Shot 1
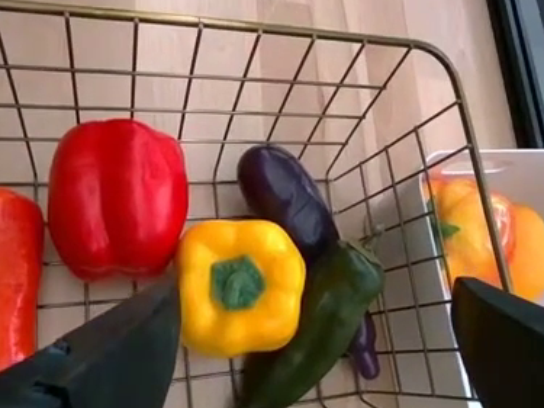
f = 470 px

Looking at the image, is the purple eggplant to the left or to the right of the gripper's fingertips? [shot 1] Right
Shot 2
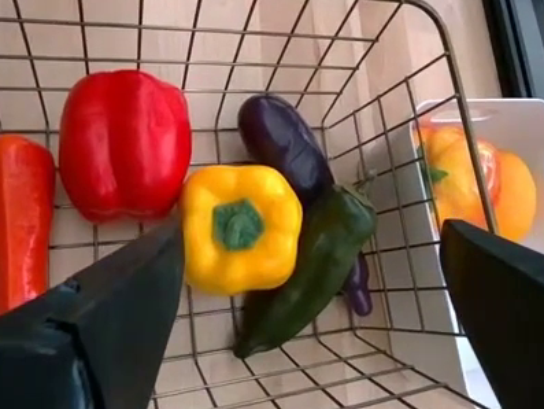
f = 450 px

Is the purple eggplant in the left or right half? Right
